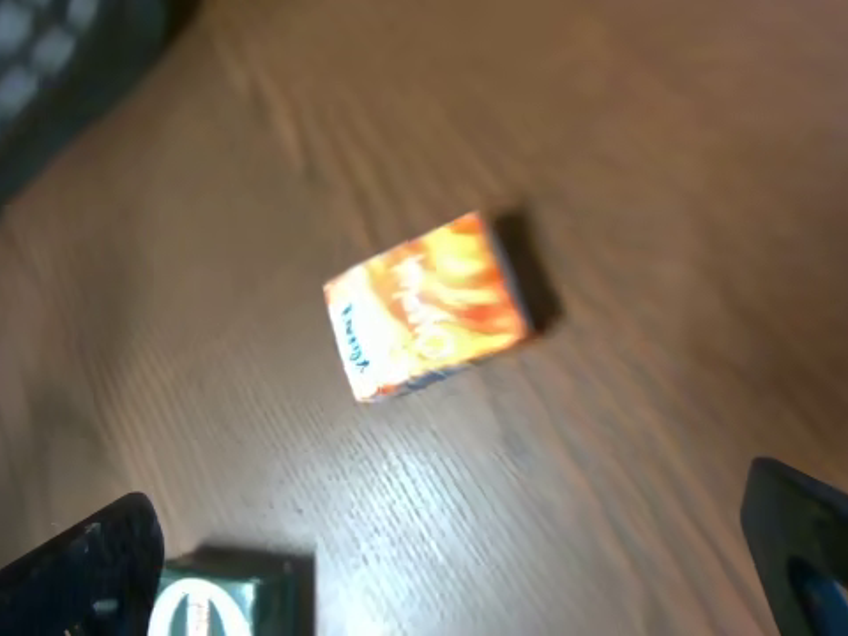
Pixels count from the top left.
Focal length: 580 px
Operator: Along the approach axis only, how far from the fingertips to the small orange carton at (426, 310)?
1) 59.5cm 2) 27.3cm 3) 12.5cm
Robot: 3) 12.5cm
